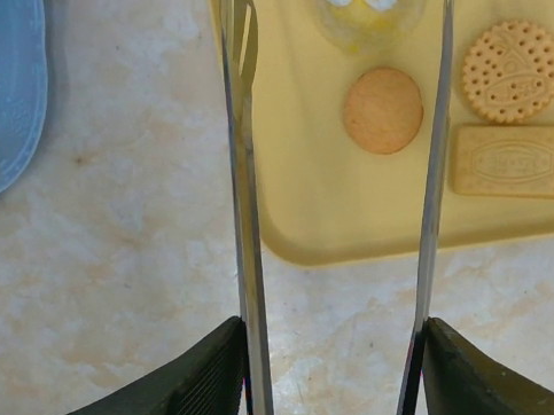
Which side of centre, right or left, is the only one the part of the blue plate seen at (6, 110) is absent from? right
If the hand sits mid-frame, which side of it, right or left, has less room to spare because of the blue plate seen at (6, 110)? left
